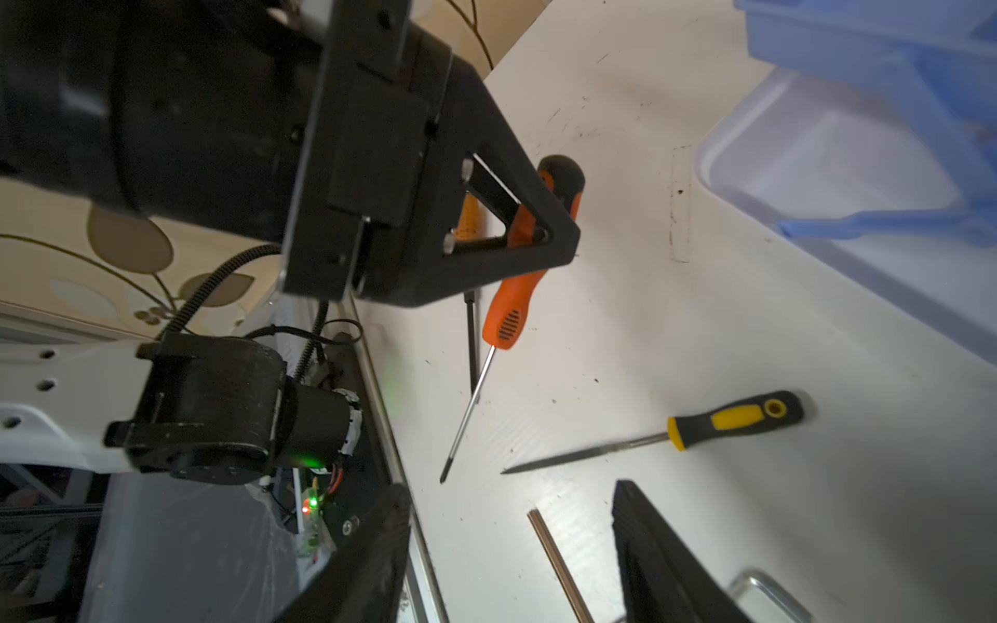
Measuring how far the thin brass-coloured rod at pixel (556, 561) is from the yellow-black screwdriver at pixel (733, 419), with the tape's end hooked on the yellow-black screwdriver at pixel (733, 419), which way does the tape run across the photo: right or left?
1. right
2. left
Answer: 2
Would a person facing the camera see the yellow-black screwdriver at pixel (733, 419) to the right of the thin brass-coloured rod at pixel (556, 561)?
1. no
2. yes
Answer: 1
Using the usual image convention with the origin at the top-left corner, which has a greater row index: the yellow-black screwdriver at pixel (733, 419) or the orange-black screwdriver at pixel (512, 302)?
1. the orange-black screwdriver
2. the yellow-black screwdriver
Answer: 2
